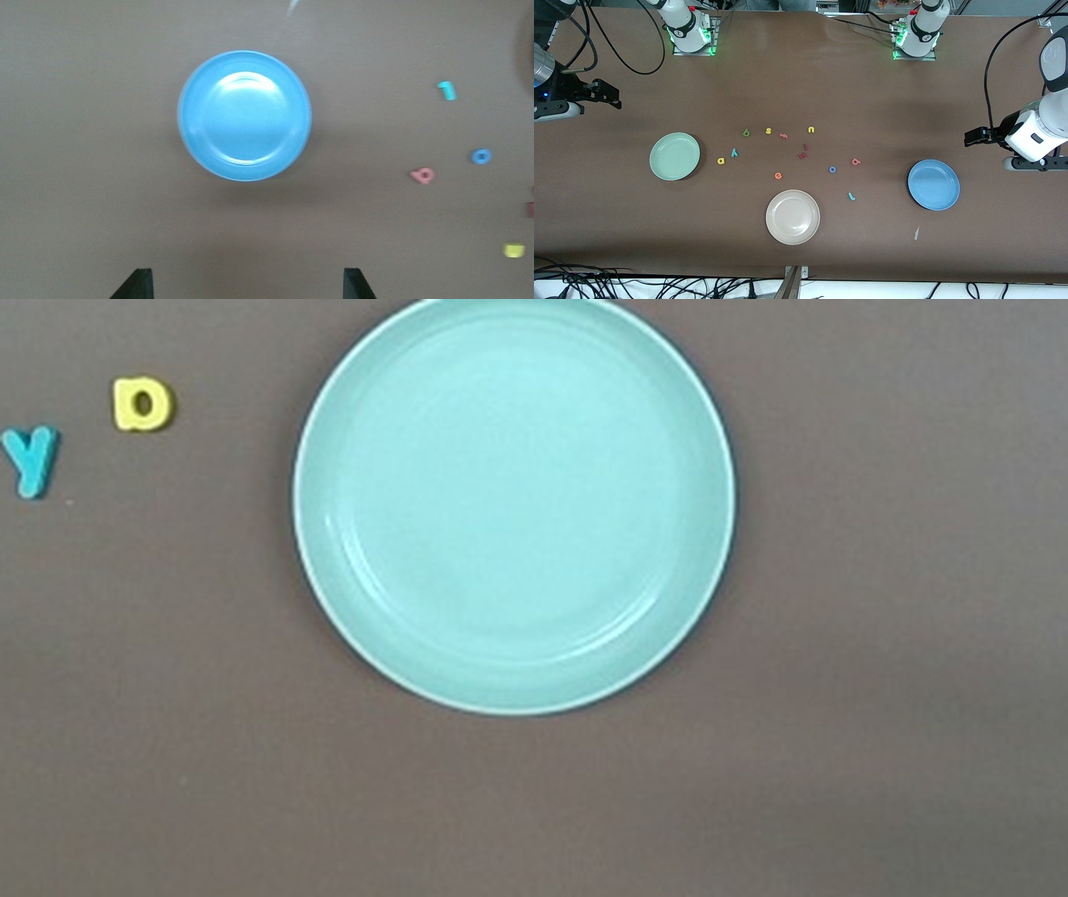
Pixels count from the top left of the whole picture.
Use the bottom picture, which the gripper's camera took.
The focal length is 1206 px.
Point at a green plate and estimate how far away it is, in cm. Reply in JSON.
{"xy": [514, 499], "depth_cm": 56.1}
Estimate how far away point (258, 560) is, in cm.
57.6
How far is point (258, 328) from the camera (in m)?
0.56
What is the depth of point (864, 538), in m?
0.57
